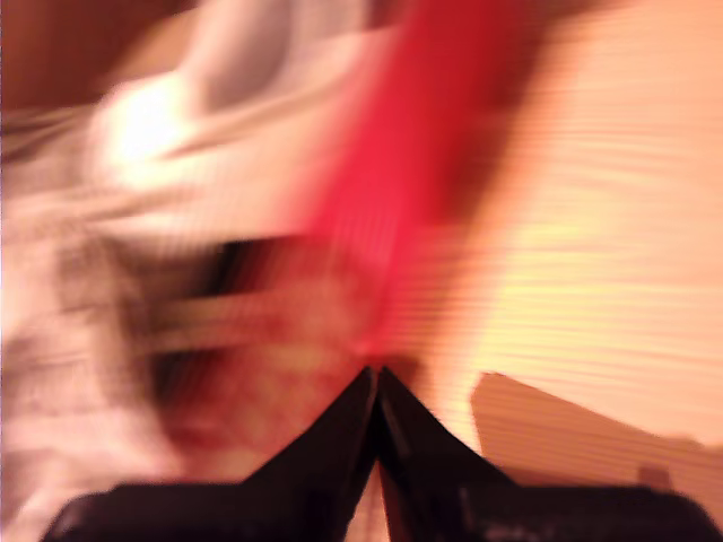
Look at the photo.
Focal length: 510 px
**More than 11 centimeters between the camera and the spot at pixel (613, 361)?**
yes

